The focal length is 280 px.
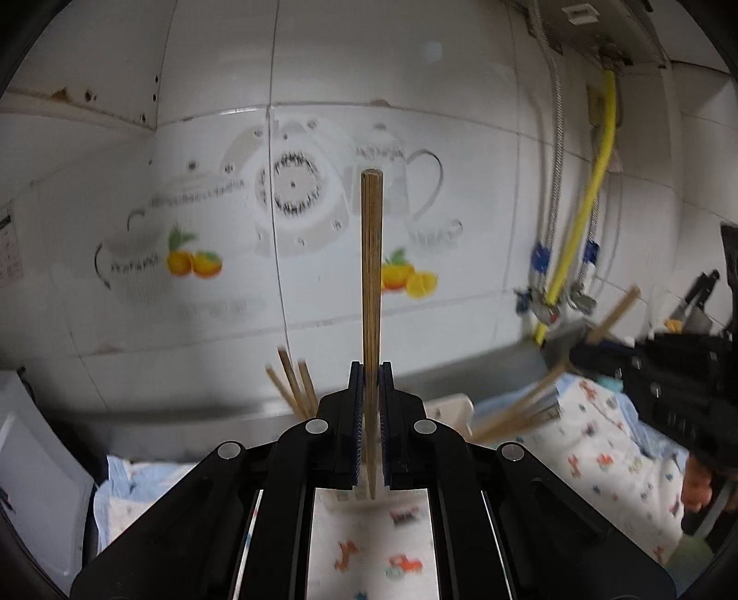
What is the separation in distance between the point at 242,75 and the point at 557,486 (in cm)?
35.7

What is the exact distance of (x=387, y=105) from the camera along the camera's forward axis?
25.9cm

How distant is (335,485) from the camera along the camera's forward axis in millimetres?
68

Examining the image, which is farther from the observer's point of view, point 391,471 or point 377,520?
point 377,520

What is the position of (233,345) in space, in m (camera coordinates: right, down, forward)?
(-0.168, 0.056, 0.312)

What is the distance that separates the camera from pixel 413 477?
67 mm

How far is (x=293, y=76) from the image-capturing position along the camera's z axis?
8.50 inches

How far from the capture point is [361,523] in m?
0.290

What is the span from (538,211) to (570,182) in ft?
0.349

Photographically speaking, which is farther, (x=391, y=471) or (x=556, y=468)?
(x=556, y=468)

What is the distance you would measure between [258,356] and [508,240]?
38.6 cm

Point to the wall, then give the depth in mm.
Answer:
[323, 83], 229 mm

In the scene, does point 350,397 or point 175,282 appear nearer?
point 350,397

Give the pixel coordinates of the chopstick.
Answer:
(371, 286)

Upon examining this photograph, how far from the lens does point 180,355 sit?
0.292 meters

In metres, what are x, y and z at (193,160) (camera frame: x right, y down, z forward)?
(-0.179, -0.138, 0.218)

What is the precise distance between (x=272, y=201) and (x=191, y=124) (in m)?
0.127

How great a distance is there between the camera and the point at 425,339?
0.406 metres

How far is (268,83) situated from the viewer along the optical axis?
0.211 m
